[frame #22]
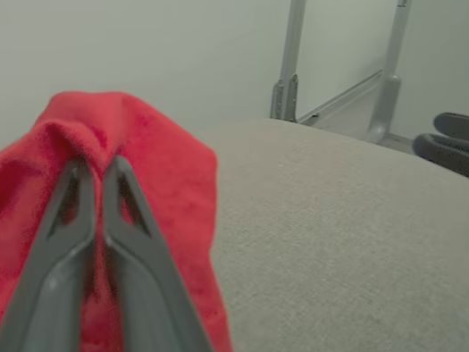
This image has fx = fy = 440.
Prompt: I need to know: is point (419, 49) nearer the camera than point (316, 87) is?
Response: Yep

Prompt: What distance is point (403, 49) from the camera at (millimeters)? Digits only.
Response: 1211

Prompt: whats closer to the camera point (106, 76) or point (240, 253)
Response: point (240, 253)

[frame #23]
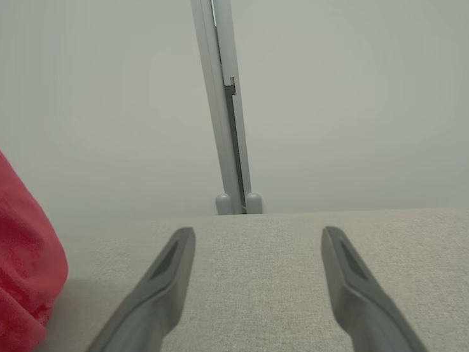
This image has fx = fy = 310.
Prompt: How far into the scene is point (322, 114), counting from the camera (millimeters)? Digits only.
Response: 652

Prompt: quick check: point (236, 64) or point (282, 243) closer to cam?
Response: point (282, 243)

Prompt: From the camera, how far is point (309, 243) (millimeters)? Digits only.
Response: 347

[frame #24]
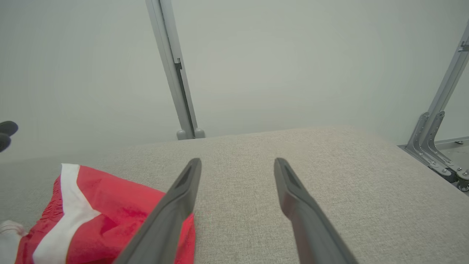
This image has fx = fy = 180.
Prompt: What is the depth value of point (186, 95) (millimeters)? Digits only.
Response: 670

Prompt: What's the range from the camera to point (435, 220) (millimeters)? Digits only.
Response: 195

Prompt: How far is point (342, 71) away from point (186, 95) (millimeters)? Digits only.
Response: 568

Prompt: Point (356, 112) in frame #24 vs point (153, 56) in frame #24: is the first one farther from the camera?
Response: Yep

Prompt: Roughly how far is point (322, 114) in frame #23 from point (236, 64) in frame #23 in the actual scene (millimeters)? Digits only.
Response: 200

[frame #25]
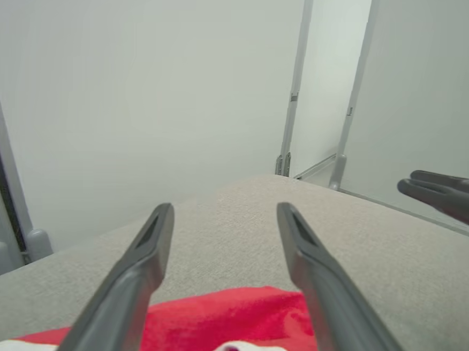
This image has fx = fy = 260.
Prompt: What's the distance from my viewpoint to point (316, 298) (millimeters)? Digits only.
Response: 67

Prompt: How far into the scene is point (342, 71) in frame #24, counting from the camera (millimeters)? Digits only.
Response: 636

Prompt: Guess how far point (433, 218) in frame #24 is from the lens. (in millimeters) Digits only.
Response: 198

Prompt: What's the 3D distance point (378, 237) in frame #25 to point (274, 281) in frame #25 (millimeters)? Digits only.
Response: 211

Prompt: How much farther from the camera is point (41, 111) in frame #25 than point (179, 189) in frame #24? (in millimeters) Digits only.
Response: 416

